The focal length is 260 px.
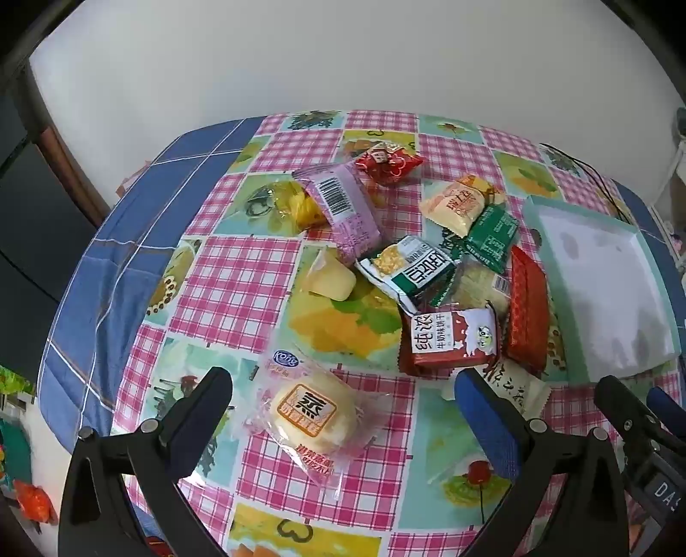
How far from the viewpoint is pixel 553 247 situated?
24.5 cm

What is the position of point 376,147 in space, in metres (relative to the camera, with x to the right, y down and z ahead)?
(0.042, -0.177, 0.279)

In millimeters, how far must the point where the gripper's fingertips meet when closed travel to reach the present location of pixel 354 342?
88

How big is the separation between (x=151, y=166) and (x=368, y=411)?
0.656m

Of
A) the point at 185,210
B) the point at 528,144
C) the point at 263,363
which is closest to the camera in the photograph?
the point at 263,363

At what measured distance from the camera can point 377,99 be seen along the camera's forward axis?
1.319ft

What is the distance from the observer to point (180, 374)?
21.1 cm

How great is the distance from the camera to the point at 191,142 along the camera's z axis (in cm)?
46.4

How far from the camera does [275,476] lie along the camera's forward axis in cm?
16.3

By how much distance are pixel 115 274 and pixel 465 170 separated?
0.531 m

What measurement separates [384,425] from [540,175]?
0.438 m

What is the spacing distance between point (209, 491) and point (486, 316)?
10.46 inches

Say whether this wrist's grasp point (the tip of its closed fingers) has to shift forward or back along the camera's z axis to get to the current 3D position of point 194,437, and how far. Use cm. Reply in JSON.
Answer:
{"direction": "back", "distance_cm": 6.3}

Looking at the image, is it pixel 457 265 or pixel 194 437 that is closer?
pixel 194 437

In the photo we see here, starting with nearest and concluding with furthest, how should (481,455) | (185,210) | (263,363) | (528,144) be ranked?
(481,455), (263,363), (185,210), (528,144)

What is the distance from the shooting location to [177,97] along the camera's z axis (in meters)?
0.434

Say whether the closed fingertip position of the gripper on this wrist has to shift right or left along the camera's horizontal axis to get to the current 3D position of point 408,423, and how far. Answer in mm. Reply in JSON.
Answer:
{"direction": "right", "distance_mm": 51}

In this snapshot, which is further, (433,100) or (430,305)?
(433,100)

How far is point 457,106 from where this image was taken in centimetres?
37.3

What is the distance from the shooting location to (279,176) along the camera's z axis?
1.105 feet

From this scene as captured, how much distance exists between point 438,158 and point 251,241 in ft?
0.927

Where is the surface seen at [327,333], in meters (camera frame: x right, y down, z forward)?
(-0.012, 0.034, 0.223)

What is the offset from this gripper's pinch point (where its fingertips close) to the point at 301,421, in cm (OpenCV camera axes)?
(-2.4, 4.1, 1.3)

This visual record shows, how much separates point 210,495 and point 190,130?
2.509 feet

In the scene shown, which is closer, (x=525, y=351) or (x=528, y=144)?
(x=525, y=351)

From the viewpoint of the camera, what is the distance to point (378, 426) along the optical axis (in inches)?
7.07

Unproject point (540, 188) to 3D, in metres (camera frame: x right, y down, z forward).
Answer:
(0.305, -0.162, 0.295)
